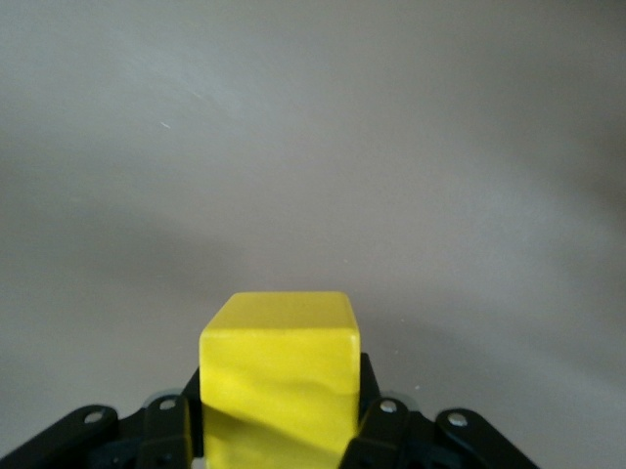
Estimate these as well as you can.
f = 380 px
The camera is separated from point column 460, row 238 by 29.4 cm.
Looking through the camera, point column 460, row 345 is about 30.2 cm away.
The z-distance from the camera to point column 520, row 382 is 30.3 cm.
